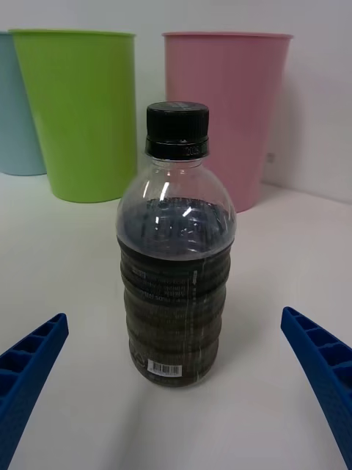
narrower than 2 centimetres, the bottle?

No

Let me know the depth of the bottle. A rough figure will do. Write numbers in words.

Fourteen centimetres

